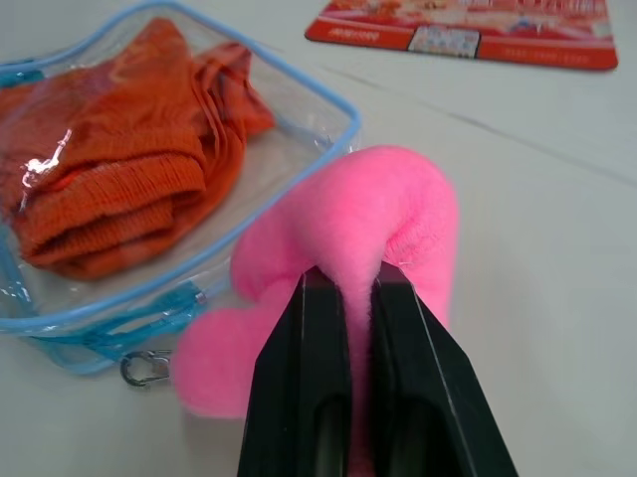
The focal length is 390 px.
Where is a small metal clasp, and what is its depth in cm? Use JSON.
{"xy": [151, 358], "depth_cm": 17.0}
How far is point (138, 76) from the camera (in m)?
0.229
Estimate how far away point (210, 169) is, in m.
0.215
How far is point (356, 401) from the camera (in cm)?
6.7
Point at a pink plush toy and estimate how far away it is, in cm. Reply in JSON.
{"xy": [381, 204], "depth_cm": 8.8}
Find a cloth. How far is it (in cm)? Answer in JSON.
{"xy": [122, 149], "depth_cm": 19.2}
